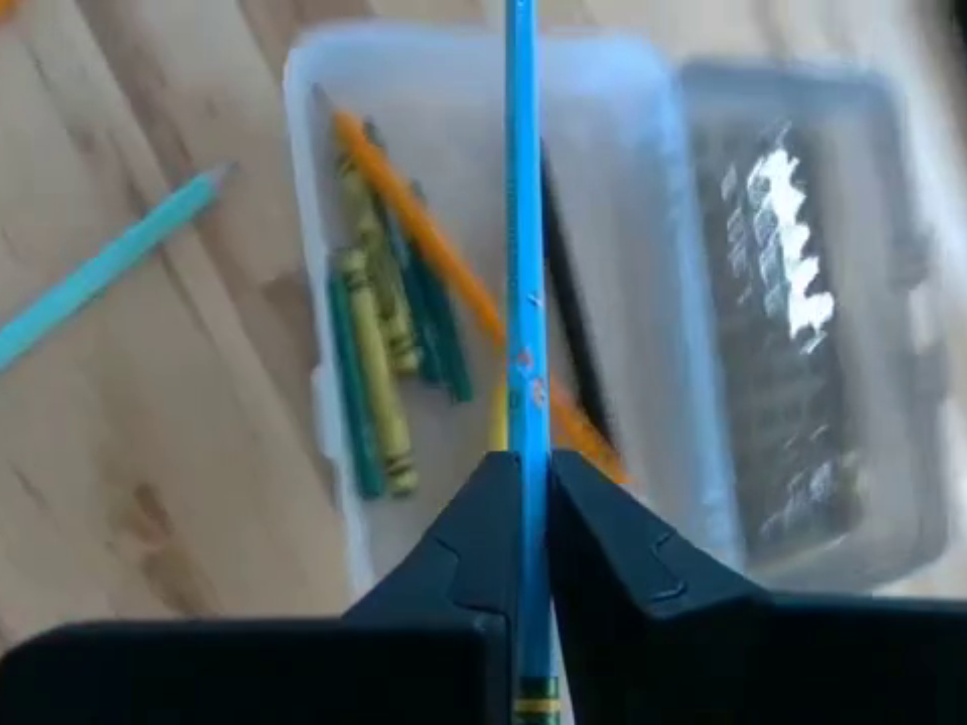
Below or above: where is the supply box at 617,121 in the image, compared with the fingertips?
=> above
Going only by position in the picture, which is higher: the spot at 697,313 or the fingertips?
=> the spot at 697,313
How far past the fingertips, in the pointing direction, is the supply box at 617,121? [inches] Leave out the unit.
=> 7.2
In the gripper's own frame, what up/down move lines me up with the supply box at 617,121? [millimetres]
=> 55 up
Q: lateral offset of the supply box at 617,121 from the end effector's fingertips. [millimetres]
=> 52 right
